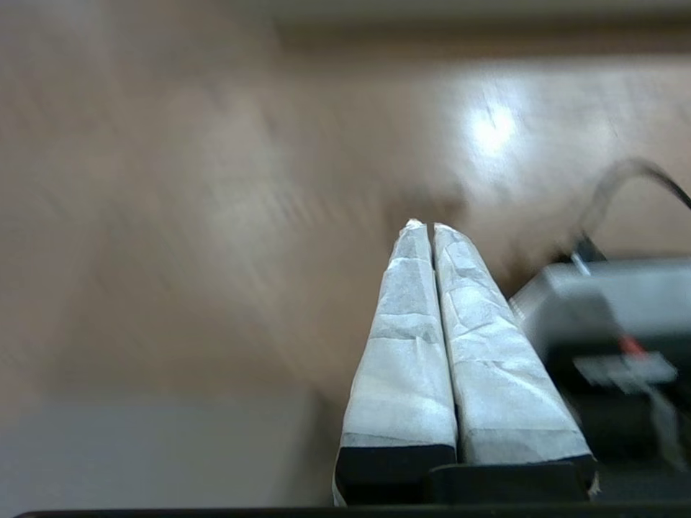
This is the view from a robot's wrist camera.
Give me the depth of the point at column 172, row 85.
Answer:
Roughly 0.910 meters.
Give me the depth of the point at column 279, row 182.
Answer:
Roughly 0.915 meters.
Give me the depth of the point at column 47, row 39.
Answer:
Roughly 0.921 meters.
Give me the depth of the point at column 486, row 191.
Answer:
Roughly 0.879 meters.
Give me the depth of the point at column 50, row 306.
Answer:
Roughly 0.992 meters.
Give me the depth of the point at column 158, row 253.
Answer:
Roughly 0.956 meters.
